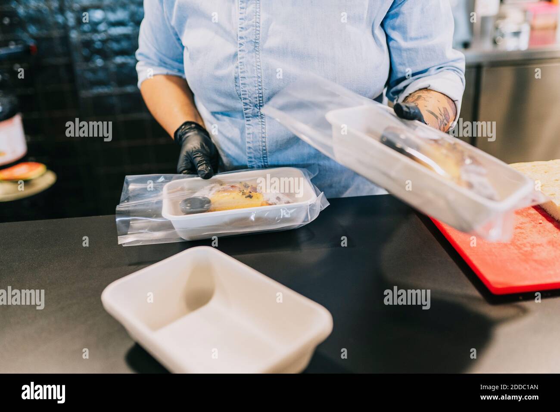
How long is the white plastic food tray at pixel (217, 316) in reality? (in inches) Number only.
9.0
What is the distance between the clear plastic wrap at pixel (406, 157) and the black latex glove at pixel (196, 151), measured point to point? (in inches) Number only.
12.8
